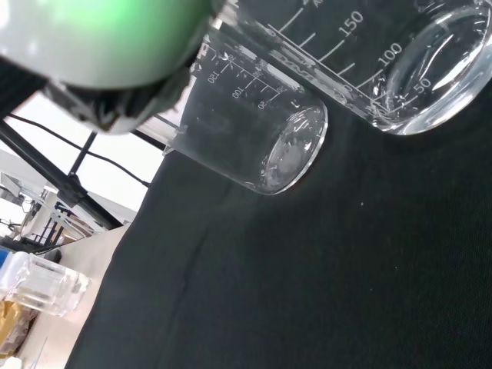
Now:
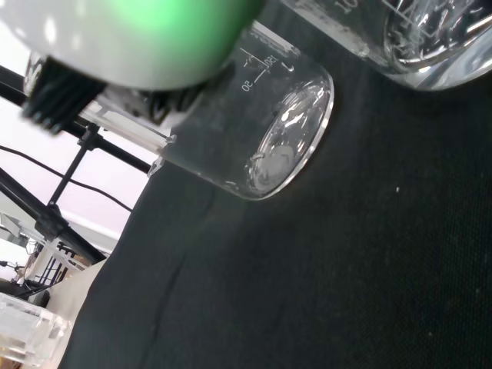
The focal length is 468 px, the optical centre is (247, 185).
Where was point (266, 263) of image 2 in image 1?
[275, 243]
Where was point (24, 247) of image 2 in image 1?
[20, 205]
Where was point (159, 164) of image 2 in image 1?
[174, 145]
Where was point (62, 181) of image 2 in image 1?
[81, 153]
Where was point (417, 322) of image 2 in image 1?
[366, 284]
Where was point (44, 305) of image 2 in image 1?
[57, 263]
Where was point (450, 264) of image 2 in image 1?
[386, 253]
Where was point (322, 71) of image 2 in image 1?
[320, 103]
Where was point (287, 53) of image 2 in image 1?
[295, 89]
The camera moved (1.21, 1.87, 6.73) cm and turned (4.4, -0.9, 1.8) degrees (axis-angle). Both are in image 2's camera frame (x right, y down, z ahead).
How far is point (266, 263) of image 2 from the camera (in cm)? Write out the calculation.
Match in image 1: (275, 243)
Lens distortion: small
Without the rotation = (275, 243) rotated by (-4.4, 0.9, -1.8) degrees = (285, 279)
Shift in x = 285 − 266 = 19 px
Pixels from centre = 285 − 247 = 38 px
Depth = (focal length × move right − pixels from centre × move ahead) / shift = (468 × 1.21 − 38 × 6.73) / 19 = (566.28 − 255.74) / 19 = 310.54 / 19 = 16.3 cm
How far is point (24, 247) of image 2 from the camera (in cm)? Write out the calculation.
Match in image 1: (20, 205)
Lens distortion: small
Without the rotation = (20, 205) rotated by (-4.4, 0.9, -1.8) degrees = (29, 248)
Shift in x = 29 − 24 = 5 px, too small to triangulate
Depth ≈ 376.4 cm
